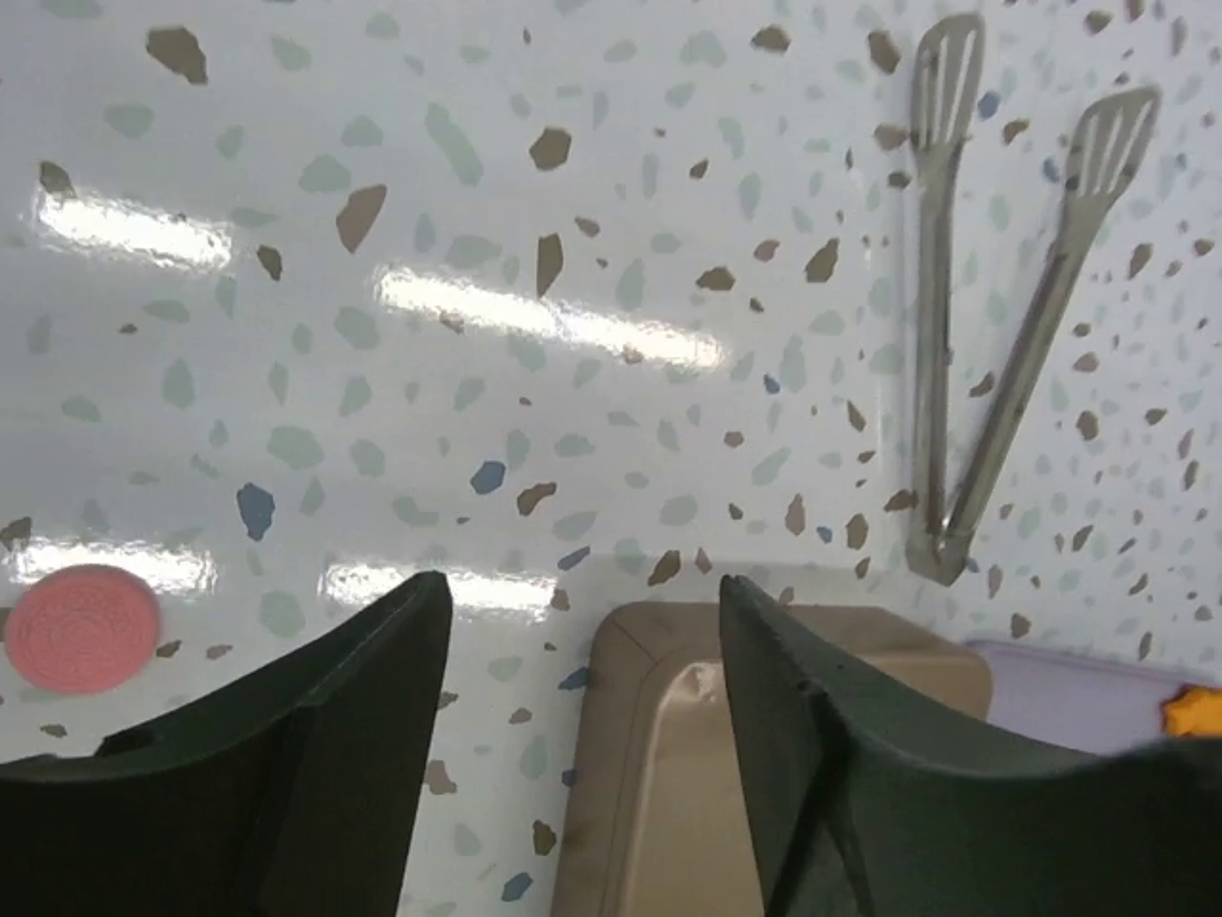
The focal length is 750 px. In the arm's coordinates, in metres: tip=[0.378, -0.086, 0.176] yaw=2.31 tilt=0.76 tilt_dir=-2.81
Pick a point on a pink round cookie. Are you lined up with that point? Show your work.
Pink round cookie: pixel (83, 629)
Going straight down, the gripper lands at: (449, 462)
Gap right in the image ≈ -0.131 m
Gap up in the image ≈ -0.053 m
Image right, in the arm's axes = (cos(yaw), sin(yaw)) = (cos(2.31), sin(2.31)) = (-0.674, 0.739)
Image up, in the arm's axes = (-sin(yaw), cos(yaw)) = (-0.739, -0.674)
Move = gap right × image right + gap up × image up = -0.131 × (-0.674, 0.739) + (-0.053) × (-0.739, -0.674) = (0.127, -0.061) m
Goal = tip + move = (0.378, -0.086) + (0.127, -0.061) = (0.505, -0.147) m
Distance to move = √(0.127² + (-0.061)²) = 0.141 m
Lined up (within 0.02 m)? 0.141 ≥ 0.02, so no
